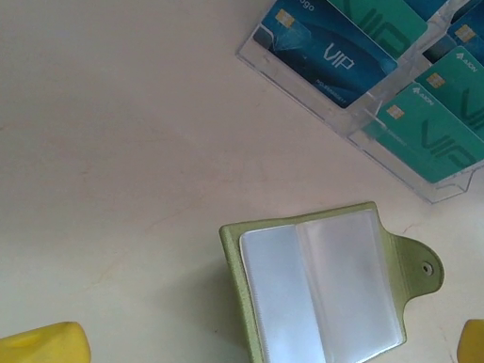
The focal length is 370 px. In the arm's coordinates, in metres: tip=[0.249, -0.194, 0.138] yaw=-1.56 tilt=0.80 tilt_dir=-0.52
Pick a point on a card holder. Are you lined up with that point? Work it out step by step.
Card holder: pixel (325, 280)
Spot straight below the gripper: (166, 312)
Error right in the picture ≈ 0.100 m
Error up in the picture ≈ 0.017 m
Picture right, in the arm's axes = (cos(yaw), sin(yaw)) = (cos(-1.56), sin(-1.56)) = (0.011, -1.000)
Picture up, in the arm's axes = (-sin(yaw), cos(yaw)) = (1.000, 0.011)
Move = error right × picture right + error up × picture up = 0.100 × (0.011, -1.000) + 0.017 × (1.000, 0.011) = (0.018, -0.100) m
New position = tip + move = (0.249, -0.194) + (0.018, -0.100) = (0.267, -0.294) m
Distance to move = √(0.018² + (-0.100)²) = 0.102 m
Lined up (within 0.02 m)? 0.102 ≥ 0.02, so no
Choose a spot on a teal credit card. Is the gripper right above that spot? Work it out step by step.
Teal credit card: pixel (421, 132)
Spot straight below the gripper: (166, 312)
Error right in the picture ≈ 0.173 m
Error up in the picture ≈ 0.124 m
Picture right, in the arm's axes = (cos(yaw), sin(yaw)) = (cos(-1.56), sin(-1.56)) = (0.011, -1.000)
Picture up, in the arm's axes = (-sin(yaw), cos(yaw)) = (1.000, 0.011)
Move = error right × picture right + error up × picture up = 0.173 × (0.011, -1.000) + 0.124 × (1.000, 0.011) = (0.126, -0.172) m
New position = tip + move = (0.249, -0.194) + (0.126, -0.172) = (0.375, -0.366) m
Distance to move = √(0.126² + (-0.172)²) = 0.213 m
Lined up (within 0.02 m)? 0.213 ≥ 0.02, so no
